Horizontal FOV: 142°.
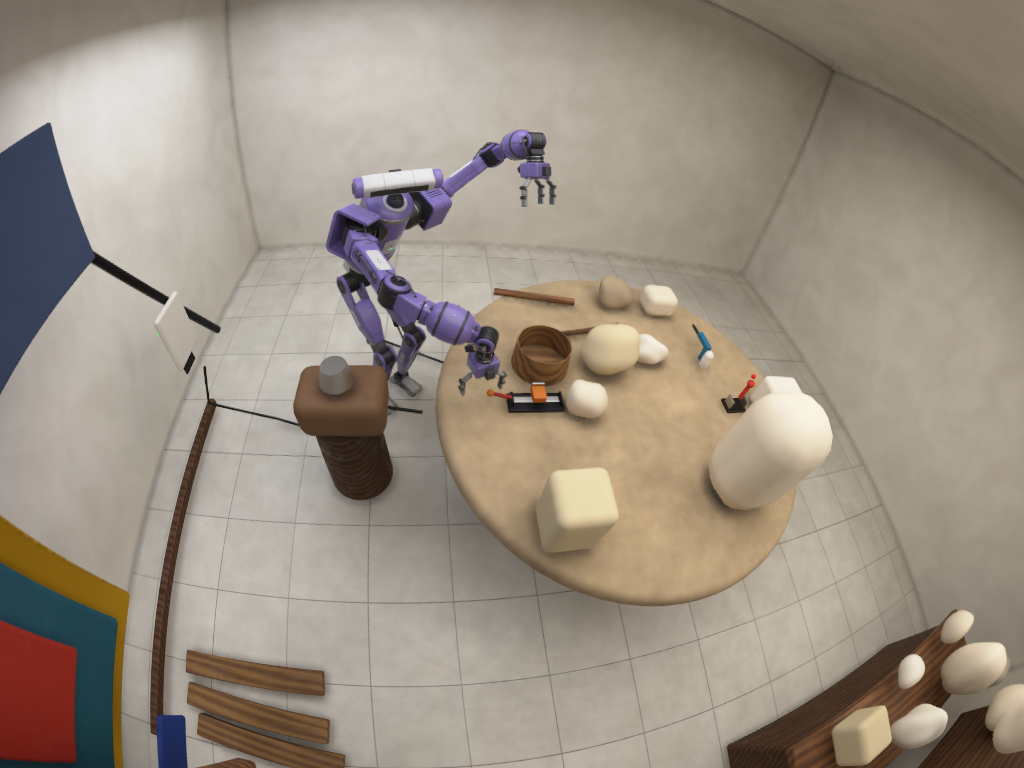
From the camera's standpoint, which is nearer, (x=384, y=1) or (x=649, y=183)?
(x=384, y=1)

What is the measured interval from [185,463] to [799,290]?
205.34 inches

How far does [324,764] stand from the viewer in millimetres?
1076

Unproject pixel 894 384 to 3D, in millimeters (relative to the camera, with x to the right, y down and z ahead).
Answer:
(3072, 4, 2323)

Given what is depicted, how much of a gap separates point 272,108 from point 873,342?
5.22 metres

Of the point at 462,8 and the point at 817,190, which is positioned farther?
the point at 817,190

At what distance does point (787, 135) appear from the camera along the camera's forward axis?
2.89 meters

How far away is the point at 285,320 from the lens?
2736 mm

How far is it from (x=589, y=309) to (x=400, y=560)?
5.069 feet

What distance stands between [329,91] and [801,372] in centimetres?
469.4

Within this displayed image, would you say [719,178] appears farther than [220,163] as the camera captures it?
Yes

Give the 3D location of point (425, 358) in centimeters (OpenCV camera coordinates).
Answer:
(-56.9, -16.8, 268.3)

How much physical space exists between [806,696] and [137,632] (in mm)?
3617

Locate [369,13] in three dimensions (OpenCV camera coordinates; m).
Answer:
(-1.001, -2.603, 1.960)

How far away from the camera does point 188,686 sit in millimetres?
1115

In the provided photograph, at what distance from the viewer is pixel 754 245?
3942 millimetres

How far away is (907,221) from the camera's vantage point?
201.9 cm

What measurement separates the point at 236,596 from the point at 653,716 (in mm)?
2074

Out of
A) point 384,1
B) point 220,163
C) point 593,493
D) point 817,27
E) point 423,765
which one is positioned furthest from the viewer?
point 220,163

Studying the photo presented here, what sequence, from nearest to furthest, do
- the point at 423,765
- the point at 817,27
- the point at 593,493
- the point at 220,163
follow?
the point at 593,493, the point at 423,765, the point at 817,27, the point at 220,163

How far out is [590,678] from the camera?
1551mm

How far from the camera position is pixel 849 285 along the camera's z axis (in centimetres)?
274.3

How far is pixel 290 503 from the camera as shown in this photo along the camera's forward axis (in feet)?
6.21
